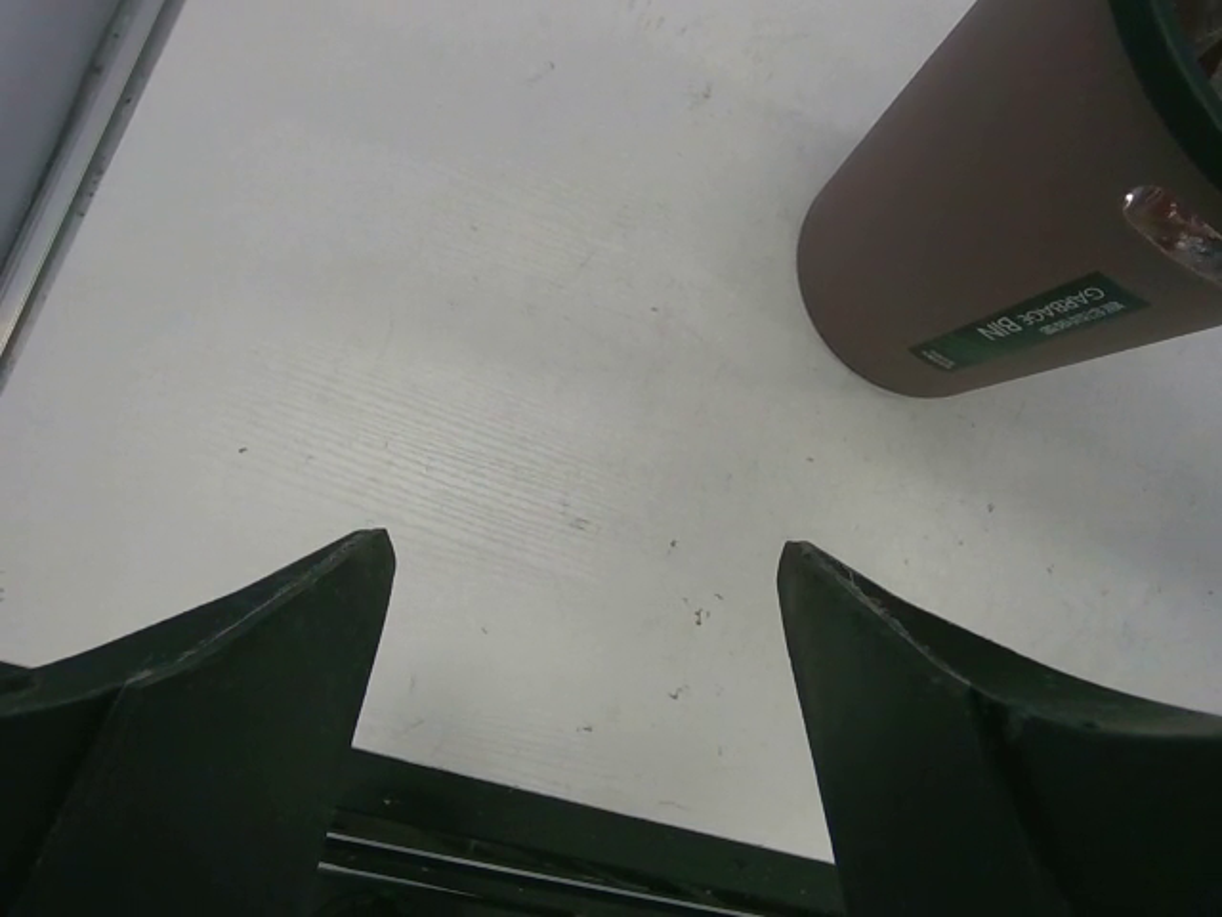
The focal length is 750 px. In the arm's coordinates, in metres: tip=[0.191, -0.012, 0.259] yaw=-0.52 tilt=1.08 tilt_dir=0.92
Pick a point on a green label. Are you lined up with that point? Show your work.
Green label: at (1093, 300)
Where the gripper would land if it went straight down: (493, 583)
Offset right in the picture ≈ 0.216 m
Offset up in the picture ≈ 0.108 m
Picture right, in the arm's axes = (cos(yaw), sin(yaw)) = (cos(-0.52), sin(-0.52)) = (0.868, -0.497)
Picture up, in the arm's axes = (-sin(yaw), cos(yaw)) = (0.497, 0.868)
Move = offset right · picture right + offset up · picture up = 0.216 · (0.868, -0.497) + 0.108 · (0.497, 0.868) = (0.241, -0.014) m
New position = tip + move = (0.191, -0.012) + (0.241, -0.014) = (0.432, -0.026) m
Length of the move = √(0.241² + (-0.014)²) = 0.241 m
Lined up (within 0.02 m)? 0.241 ≥ 0.02, so no
